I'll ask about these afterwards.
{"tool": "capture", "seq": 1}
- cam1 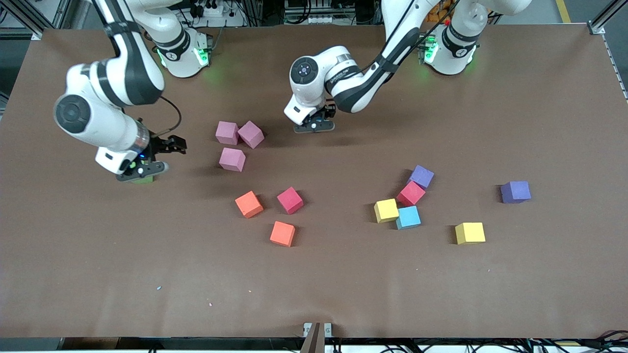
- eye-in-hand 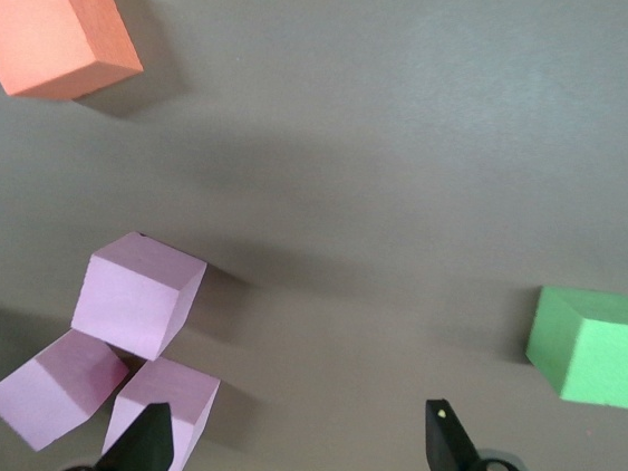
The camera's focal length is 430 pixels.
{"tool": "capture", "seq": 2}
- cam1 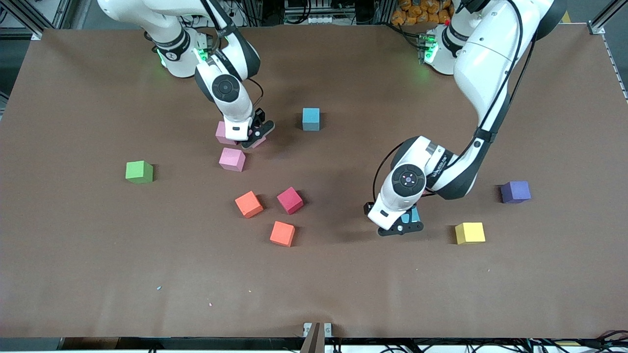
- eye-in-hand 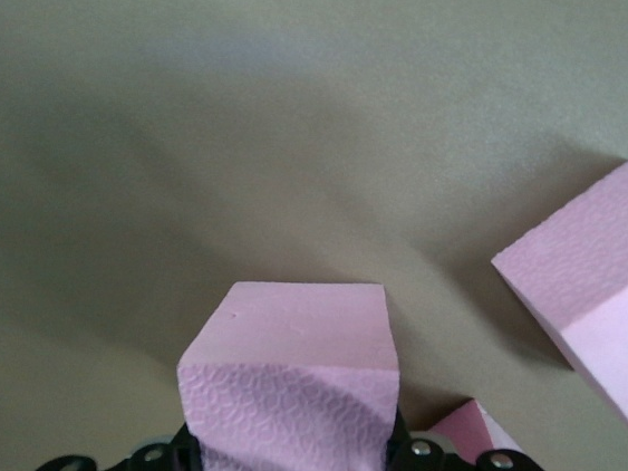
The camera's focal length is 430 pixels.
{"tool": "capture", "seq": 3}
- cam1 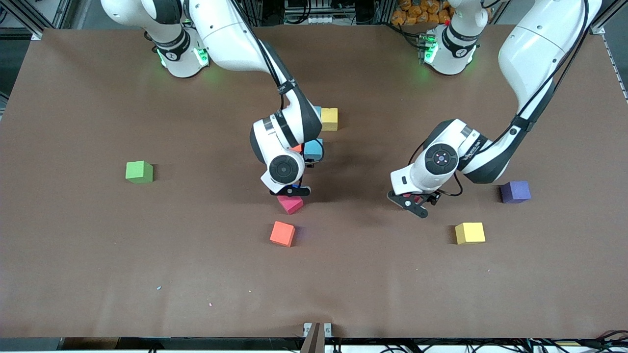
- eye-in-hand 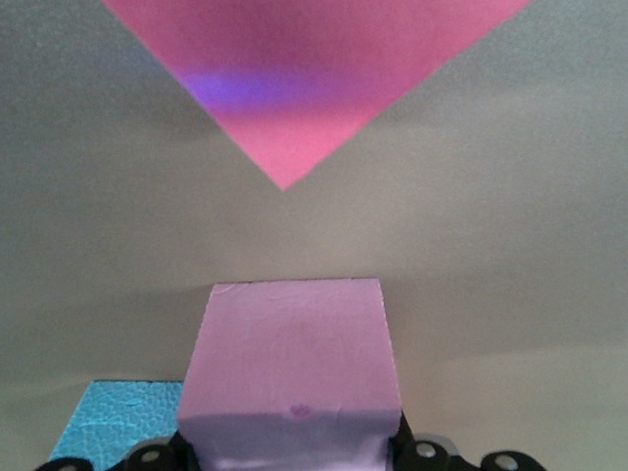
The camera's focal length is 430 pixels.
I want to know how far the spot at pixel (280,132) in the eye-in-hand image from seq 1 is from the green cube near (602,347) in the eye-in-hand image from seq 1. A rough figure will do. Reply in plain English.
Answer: My estimate is 26cm.
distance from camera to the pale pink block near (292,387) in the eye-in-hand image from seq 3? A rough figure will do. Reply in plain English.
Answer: The pale pink block near (292,387) in the eye-in-hand image from seq 3 sits about 12cm away.
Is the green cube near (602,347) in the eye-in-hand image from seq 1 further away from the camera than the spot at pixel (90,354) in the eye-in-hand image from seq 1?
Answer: no
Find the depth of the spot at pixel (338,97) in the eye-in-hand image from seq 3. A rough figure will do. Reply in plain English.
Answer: Roughly 7cm from the viewpoint.
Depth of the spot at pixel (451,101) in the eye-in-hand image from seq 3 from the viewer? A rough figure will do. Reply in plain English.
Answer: 13cm from the camera.
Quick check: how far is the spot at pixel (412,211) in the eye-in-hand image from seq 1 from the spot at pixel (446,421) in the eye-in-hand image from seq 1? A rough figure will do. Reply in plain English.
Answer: About 20cm, straight-line.
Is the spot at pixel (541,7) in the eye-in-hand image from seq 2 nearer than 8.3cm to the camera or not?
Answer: no
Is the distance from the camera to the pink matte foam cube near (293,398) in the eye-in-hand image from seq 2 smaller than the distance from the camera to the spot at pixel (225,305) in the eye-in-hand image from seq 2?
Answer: yes
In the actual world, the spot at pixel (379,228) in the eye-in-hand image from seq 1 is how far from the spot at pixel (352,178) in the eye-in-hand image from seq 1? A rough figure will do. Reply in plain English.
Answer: Roughly 4cm in a straight line.
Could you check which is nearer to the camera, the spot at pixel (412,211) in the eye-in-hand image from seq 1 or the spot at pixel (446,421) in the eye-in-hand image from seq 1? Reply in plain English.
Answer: The spot at pixel (446,421) in the eye-in-hand image from seq 1 is closer.
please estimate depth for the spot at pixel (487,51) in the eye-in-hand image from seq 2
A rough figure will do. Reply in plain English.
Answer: 15cm.
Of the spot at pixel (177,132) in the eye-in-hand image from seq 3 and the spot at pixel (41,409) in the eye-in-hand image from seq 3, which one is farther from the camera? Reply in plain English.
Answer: The more distant is the spot at pixel (41,409) in the eye-in-hand image from seq 3.
